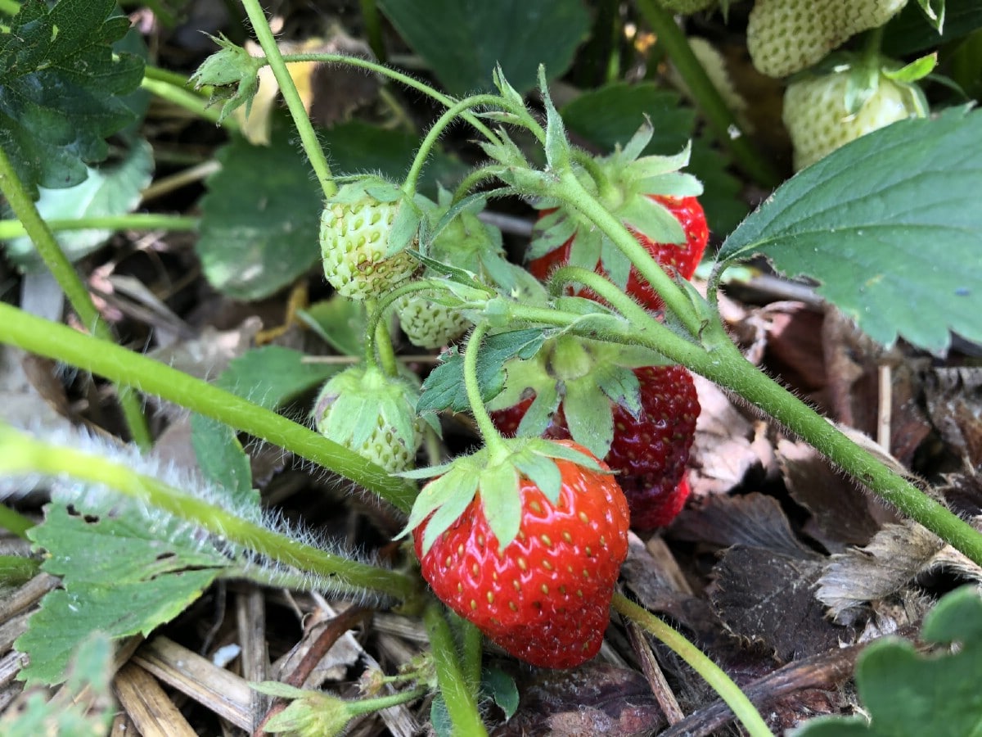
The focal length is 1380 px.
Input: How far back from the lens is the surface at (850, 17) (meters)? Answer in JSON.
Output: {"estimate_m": 0.232}
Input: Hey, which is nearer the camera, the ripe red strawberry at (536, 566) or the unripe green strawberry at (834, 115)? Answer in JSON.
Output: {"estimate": "ripe red strawberry"}
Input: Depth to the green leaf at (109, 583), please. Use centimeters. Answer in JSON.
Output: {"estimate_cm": 21.8}
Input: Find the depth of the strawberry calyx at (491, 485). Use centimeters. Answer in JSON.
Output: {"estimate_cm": 18.5}
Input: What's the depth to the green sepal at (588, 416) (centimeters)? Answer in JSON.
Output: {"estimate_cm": 20.9}
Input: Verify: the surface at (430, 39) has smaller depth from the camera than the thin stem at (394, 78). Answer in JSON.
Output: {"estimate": false}
